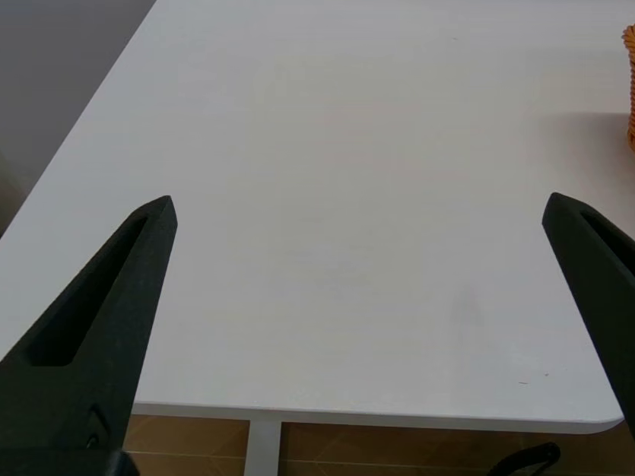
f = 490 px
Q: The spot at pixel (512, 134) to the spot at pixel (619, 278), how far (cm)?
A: About 38.7 cm, straight-line.
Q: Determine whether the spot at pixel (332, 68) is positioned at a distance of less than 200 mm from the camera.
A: No.
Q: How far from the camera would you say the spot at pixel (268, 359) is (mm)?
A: 296 mm.
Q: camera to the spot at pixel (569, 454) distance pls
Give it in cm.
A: I'd say 94.6 cm.
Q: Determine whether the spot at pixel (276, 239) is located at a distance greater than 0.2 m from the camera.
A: Yes.
